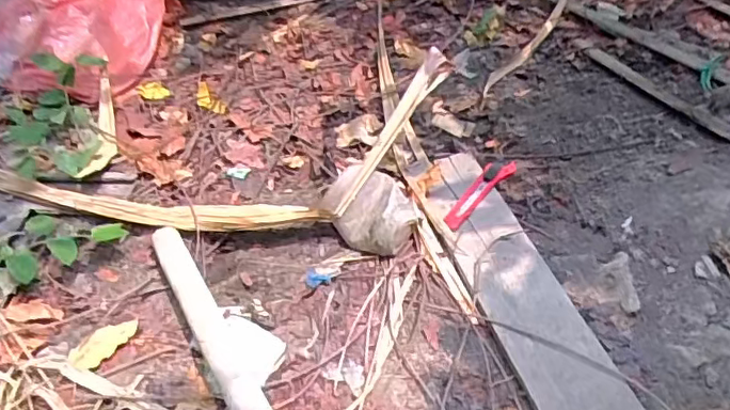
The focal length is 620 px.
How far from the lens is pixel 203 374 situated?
0.67 meters

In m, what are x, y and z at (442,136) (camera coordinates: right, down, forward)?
(0.121, -0.108, 0.974)

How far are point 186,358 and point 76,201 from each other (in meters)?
0.29

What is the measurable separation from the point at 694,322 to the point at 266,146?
611 mm

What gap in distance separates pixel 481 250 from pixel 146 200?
0.45 meters

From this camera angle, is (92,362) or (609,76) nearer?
(92,362)

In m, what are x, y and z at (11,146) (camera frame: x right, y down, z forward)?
(-0.518, -0.085, 0.910)

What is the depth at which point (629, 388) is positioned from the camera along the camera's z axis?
0.61m

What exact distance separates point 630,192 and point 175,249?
595 millimetres

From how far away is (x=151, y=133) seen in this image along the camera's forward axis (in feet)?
3.16

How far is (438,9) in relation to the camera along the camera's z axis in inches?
48.31

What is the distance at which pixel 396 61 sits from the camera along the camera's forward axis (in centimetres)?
109.9

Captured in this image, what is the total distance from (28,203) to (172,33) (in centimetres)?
45.9

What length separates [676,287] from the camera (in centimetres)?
70.4

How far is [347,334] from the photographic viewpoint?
2.291 ft

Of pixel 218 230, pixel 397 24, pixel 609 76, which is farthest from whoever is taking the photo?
pixel 397 24

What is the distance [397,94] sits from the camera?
1.00 meters

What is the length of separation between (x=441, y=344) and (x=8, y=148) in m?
0.69

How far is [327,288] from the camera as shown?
745mm

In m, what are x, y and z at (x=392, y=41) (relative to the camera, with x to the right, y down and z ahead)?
(0.050, -0.299, 1.134)

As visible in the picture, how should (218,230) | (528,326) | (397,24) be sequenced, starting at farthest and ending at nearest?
(397,24)
(218,230)
(528,326)

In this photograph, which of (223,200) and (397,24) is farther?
(397,24)

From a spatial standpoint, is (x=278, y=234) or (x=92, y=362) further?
(x=278, y=234)
